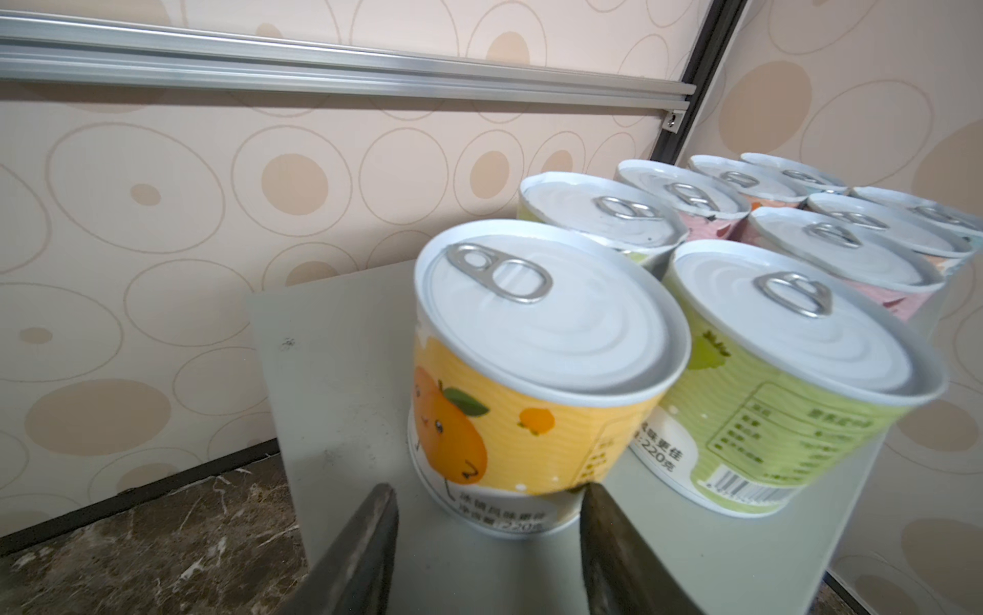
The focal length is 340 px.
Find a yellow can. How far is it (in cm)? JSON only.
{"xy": [506, 426], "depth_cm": 7.5}
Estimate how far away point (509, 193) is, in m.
0.474
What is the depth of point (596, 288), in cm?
10.0
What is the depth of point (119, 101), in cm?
24.8
